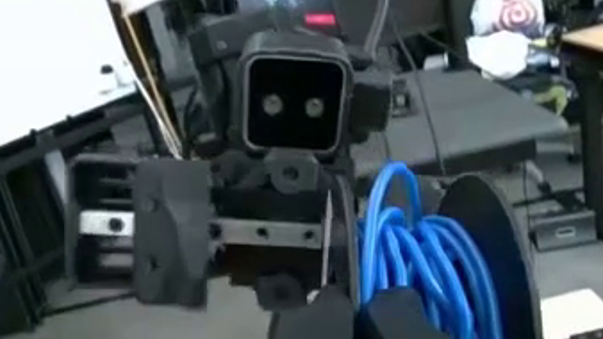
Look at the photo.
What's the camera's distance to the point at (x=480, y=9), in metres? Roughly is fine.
3.1 m
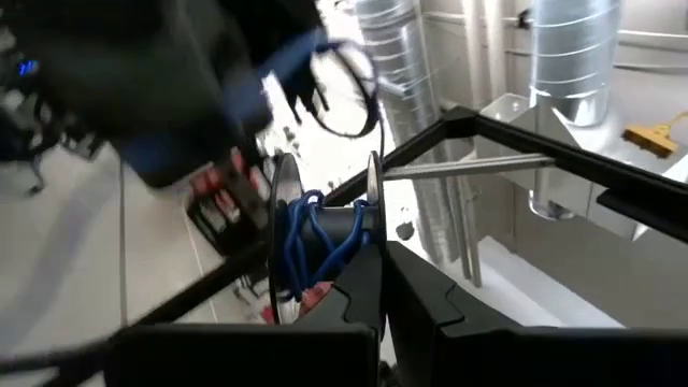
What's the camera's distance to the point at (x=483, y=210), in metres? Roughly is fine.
3.5 m
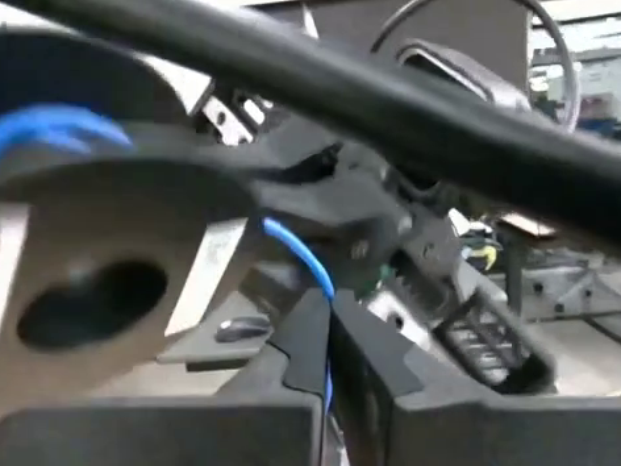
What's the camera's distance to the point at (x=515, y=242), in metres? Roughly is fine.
2.3 m
